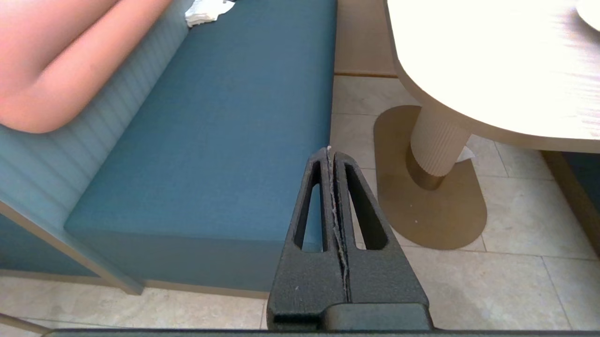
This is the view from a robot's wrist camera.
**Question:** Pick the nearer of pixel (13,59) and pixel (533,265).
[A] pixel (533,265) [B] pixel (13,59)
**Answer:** [B] pixel (13,59)

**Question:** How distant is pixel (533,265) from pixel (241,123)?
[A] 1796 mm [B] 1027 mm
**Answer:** [B] 1027 mm

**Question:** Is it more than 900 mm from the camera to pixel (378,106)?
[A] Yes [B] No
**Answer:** [A] Yes

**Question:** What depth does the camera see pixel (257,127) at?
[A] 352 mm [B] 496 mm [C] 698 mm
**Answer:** [C] 698 mm

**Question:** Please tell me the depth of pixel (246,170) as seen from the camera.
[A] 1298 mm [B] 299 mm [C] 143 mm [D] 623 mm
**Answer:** [D] 623 mm

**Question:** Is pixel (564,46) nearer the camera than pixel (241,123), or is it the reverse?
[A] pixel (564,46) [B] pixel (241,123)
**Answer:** [A] pixel (564,46)

